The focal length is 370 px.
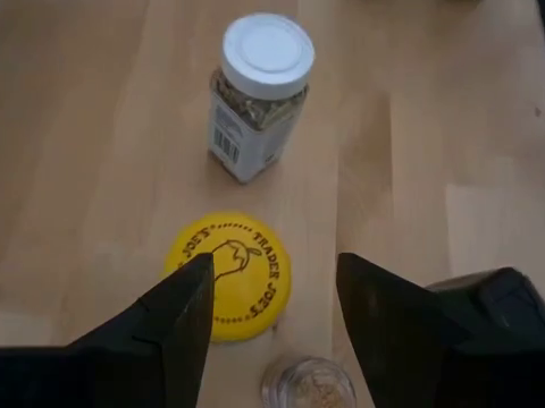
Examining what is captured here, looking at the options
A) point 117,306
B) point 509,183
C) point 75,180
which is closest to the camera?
point 117,306

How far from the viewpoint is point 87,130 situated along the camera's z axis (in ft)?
0.85

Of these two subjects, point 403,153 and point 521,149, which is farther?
point 521,149

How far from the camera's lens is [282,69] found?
6.89 inches

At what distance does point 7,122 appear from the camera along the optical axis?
0.25 m

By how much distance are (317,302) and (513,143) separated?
0.23 m

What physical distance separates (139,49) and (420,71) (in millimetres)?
246

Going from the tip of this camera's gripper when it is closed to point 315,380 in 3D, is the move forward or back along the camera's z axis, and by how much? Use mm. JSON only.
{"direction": "forward", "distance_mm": 68}

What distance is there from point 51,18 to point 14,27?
3.0 cm

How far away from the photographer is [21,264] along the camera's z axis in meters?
0.22

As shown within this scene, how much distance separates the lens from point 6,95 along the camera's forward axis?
0.843ft

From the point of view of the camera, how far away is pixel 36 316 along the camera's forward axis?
0.21 metres

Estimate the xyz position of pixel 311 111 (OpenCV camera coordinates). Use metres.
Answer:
(0.031, -0.075, 0.303)

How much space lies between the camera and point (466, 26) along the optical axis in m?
0.37

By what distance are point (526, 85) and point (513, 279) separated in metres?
0.25

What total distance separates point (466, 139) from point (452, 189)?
0.170ft

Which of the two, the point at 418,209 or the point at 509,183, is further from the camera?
the point at 509,183

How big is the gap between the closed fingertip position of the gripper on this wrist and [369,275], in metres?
0.03

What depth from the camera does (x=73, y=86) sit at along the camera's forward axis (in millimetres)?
270

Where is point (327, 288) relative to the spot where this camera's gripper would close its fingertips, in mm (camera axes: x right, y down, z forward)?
(36, 38, 145)

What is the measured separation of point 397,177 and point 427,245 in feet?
0.18

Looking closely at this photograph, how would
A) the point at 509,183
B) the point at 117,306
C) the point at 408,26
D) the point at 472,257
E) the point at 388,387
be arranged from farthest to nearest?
the point at 408,26 → the point at 509,183 → the point at 472,257 → the point at 117,306 → the point at 388,387

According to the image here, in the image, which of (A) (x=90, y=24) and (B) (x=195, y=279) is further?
(A) (x=90, y=24)

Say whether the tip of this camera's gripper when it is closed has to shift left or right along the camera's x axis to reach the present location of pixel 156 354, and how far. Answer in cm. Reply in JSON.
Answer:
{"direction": "left", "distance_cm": 1.9}

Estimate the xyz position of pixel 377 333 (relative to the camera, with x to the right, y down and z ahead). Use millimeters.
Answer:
(23, 29, 82)

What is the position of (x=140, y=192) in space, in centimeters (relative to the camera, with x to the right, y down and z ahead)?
(-9.3, -0.8, 25.2)

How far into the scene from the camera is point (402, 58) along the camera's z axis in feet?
1.12
